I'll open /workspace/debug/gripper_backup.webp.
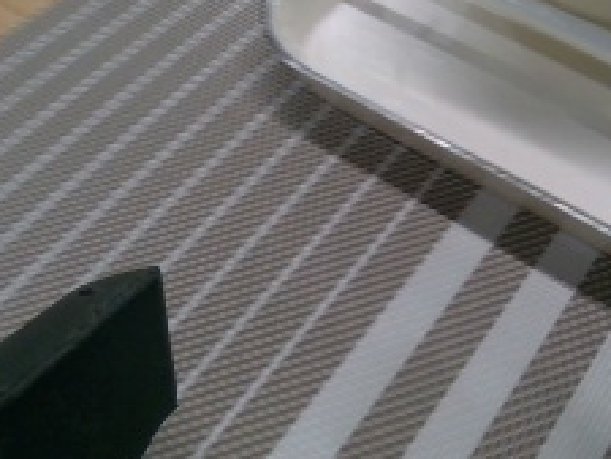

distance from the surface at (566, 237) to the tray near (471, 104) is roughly 47mm
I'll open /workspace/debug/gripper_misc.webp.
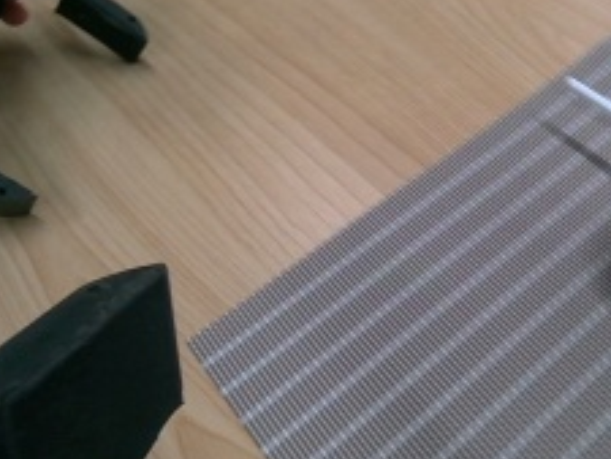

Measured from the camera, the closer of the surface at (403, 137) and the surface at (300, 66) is the surface at (403, 137).
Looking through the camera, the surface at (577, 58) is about 255mm away.
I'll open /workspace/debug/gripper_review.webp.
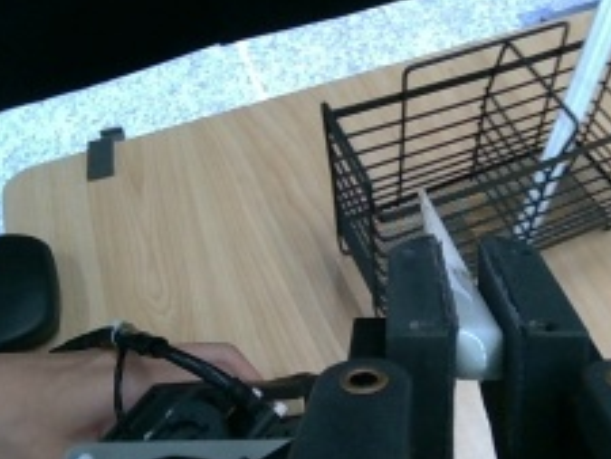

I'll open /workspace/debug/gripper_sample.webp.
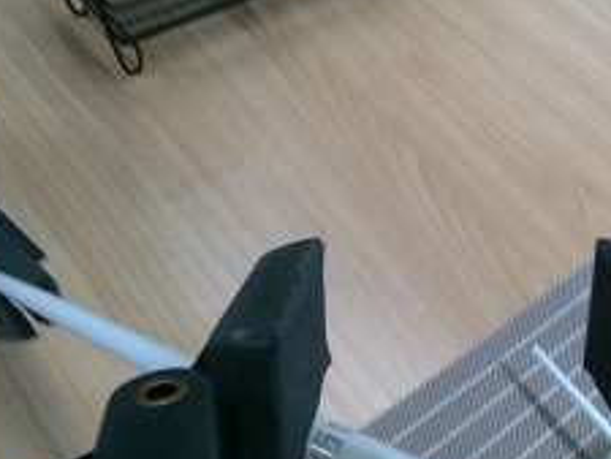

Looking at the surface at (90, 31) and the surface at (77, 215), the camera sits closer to the surface at (77, 215).
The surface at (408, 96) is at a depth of 360mm.
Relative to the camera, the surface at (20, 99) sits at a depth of 355mm.
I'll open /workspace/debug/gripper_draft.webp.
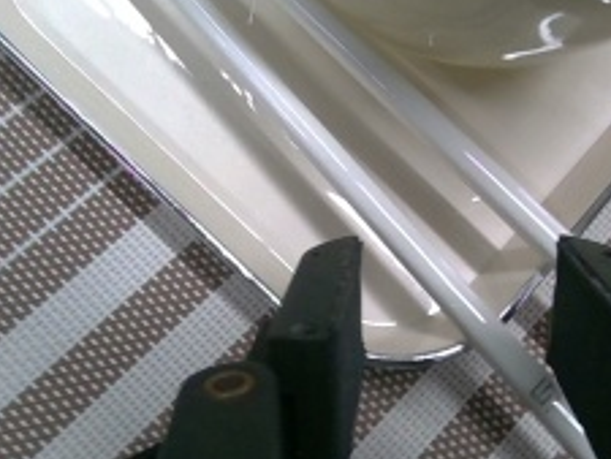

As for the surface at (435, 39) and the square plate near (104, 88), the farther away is the square plate near (104, 88).
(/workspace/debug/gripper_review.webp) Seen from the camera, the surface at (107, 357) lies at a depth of 308mm.
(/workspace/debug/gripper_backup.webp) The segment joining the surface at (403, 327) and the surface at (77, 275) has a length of 79mm.
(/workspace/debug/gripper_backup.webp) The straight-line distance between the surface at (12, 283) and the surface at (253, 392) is 66mm.
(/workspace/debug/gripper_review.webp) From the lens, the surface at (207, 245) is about 460mm away.
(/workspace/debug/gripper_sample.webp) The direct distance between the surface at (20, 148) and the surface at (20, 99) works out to 36mm.
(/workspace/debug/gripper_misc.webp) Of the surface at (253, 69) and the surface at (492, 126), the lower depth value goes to the surface at (492, 126).
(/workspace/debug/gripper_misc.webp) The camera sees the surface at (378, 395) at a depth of 189mm.
